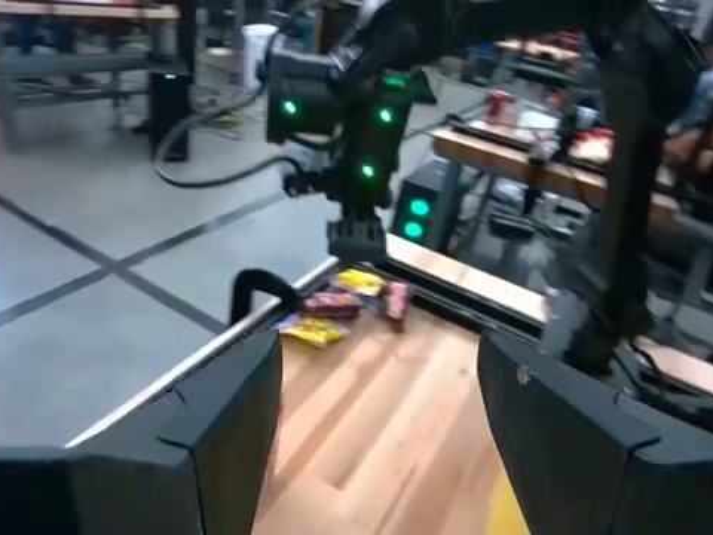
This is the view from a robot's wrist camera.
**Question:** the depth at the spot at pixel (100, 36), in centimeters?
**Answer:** 346.1 centimeters

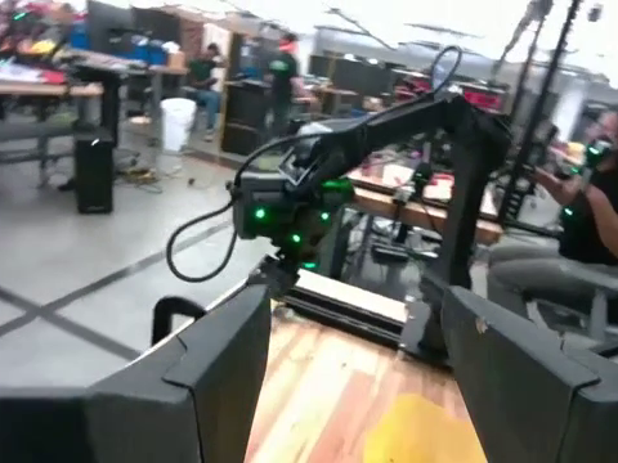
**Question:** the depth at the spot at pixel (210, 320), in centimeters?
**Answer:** 8.2 centimeters

